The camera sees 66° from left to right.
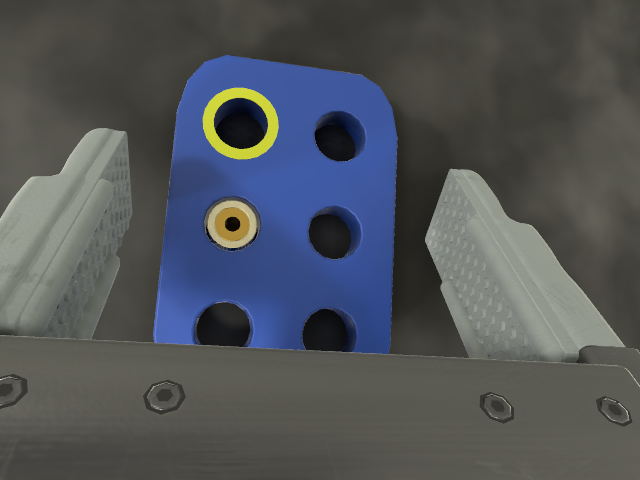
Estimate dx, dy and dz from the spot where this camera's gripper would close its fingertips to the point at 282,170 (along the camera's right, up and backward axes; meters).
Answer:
(-0.003, 0.008, -0.012)

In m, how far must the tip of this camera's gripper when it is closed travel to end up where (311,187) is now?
0.014

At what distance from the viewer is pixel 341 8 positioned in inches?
8.54

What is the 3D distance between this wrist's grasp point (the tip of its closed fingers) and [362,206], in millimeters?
28

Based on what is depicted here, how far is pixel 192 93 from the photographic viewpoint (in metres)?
0.162

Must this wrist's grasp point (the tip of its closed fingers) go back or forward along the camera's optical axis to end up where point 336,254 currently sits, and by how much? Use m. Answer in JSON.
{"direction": "forward", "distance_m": 0.026}

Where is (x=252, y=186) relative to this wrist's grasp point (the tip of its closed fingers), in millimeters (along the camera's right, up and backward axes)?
(-13, 2, -9)

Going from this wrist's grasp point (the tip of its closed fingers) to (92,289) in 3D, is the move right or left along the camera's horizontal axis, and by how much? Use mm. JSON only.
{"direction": "left", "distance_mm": 44}

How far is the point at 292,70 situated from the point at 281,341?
0.302 feet

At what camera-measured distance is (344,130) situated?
185 millimetres

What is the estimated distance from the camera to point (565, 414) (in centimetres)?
6.7

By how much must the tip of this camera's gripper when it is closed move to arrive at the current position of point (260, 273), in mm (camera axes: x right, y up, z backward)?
(-10, -26, -6)

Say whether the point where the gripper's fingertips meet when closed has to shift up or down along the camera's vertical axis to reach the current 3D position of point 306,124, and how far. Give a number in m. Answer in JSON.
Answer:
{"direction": "up", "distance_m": 0.024}

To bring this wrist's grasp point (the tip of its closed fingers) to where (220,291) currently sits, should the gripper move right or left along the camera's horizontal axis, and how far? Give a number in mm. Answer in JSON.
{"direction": "left", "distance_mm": 22}

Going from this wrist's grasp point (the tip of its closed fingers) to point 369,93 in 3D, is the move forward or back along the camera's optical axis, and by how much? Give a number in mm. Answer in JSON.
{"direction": "forward", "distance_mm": 22}

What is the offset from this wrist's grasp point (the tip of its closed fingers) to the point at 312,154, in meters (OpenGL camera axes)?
(0.007, 0.014, -0.014)

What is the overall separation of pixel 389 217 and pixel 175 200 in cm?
7.1

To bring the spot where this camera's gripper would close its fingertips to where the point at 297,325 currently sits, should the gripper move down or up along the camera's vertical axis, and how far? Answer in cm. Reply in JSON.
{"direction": "down", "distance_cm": 4.3}

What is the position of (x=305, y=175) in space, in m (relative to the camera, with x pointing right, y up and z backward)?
(-0.005, 0.022, -0.165)

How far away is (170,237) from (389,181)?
0.076m
